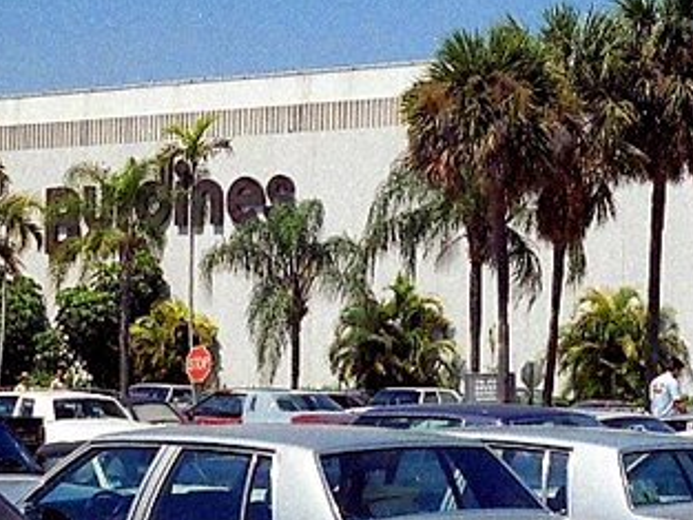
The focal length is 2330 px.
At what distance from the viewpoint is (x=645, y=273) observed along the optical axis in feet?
228

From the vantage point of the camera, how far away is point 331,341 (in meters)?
73.9

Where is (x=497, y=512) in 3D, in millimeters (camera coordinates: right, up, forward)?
(777, -1304, 12124)

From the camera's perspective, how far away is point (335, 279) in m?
72.9

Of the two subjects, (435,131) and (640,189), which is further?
(640,189)

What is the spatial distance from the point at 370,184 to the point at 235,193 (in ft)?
19.4

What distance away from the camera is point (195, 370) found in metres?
50.5

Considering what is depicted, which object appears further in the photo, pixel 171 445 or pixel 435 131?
pixel 435 131

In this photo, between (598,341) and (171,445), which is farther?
(598,341)

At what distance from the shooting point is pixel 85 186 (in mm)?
74528

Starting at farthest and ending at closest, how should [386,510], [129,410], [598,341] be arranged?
[598,341] → [129,410] → [386,510]

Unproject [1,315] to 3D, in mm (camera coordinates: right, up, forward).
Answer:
(-10683, -1714, 72011)

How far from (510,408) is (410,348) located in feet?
151

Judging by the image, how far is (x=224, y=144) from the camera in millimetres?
71548

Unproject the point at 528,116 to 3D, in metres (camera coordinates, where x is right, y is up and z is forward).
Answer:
(3.62, 2.87, 46.58)

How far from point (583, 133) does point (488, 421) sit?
27161 millimetres

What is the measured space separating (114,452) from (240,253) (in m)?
61.1

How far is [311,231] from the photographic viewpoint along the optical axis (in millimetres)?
73372

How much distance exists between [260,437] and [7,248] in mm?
42320

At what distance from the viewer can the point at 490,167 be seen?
46898 mm

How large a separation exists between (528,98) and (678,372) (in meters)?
22.3

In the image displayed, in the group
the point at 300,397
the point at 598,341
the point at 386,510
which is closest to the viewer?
the point at 386,510

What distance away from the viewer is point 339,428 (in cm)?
1274
